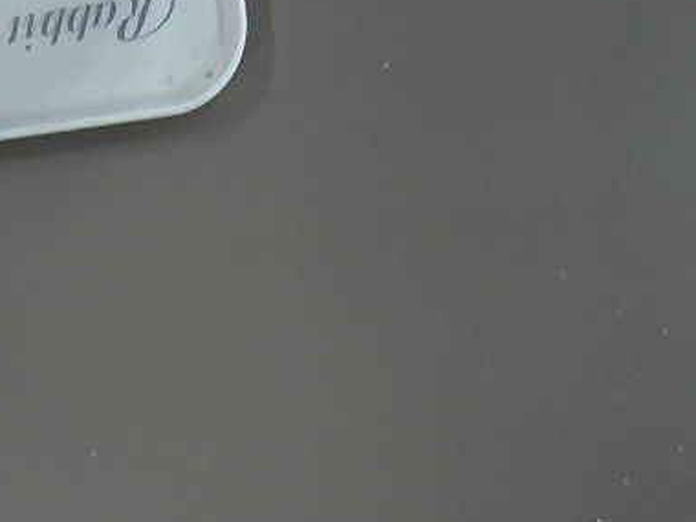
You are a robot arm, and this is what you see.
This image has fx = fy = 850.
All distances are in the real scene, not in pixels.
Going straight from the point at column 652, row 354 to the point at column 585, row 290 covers 4 centimetres.
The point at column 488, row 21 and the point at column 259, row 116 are 10 centimetres apart.
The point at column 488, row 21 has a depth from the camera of 36 centimetres.
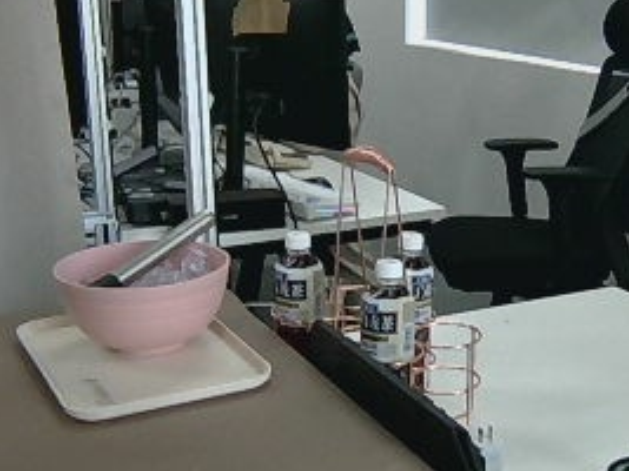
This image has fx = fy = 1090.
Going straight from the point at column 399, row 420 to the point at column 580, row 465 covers 27 centimetres.
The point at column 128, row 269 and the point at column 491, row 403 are 47 centimetres apart.
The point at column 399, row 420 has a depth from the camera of 104 centimetres.
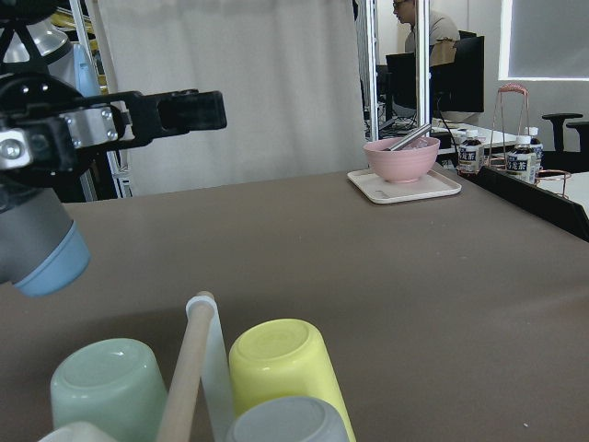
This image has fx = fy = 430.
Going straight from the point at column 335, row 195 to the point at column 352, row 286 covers 49 centimetres.
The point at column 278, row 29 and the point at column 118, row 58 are 67 centimetres apart.
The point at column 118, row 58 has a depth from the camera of 176 centimetres.
